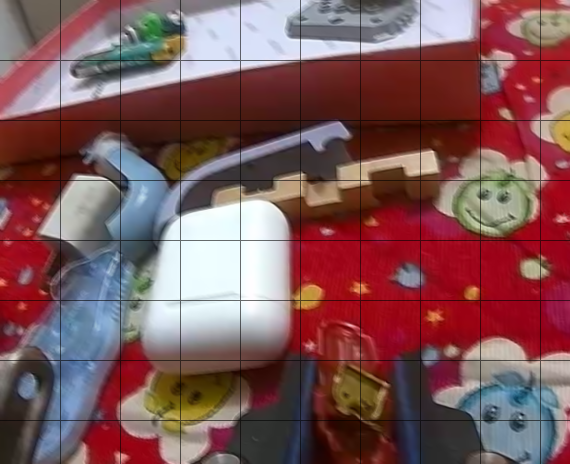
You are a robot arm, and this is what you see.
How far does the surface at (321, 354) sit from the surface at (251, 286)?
2.7 cm.
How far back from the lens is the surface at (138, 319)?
16.1 cm.
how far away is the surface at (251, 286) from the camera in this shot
13.3 cm.
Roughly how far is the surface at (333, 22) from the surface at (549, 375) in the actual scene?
20.4 cm.
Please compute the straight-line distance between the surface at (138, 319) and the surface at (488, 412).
11.0 cm.
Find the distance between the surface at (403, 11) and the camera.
23.5 cm.
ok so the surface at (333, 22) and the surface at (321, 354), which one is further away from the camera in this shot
The surface at (333, 22).
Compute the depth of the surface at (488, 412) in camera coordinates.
10.8 cm.
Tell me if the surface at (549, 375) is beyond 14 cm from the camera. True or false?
False.
